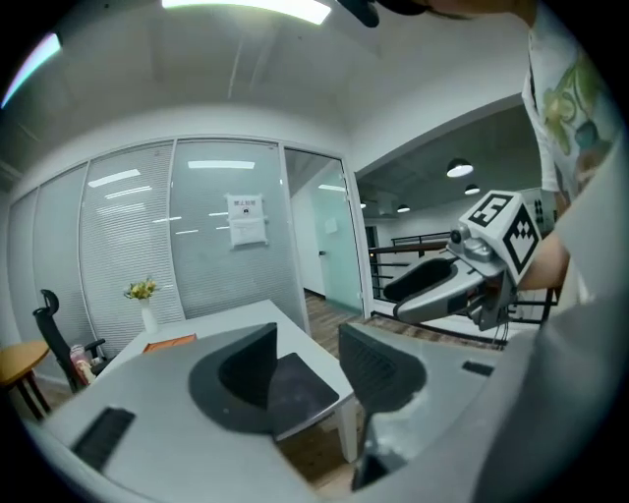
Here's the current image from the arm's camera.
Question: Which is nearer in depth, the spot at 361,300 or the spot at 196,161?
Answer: When the spot at 361,300 and the spot at 196,161 are compared by distance to the camera, the closer is the spot at 196,161.

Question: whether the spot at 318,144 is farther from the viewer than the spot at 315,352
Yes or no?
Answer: yes

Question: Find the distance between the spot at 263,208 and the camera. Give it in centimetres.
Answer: In this image, the depth of the spot at 263,208 is roughly 136 cm.

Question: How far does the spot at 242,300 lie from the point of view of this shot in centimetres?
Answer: The z-distance from the camera to the spot at 242,300 is 121 cm.

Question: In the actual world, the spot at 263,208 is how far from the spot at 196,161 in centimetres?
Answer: Measured point to point, the spot at 263,208 and the spot at 196,161 are 80 cm apart.

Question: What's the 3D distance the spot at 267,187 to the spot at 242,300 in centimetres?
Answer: The distance of the spot at 267,187 from the spot at 242,300 is about 111 cm.

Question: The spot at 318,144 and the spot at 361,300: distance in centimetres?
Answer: A string stretched from the spot at 318,144 to the spot at 361,300 would measure 226 cm.

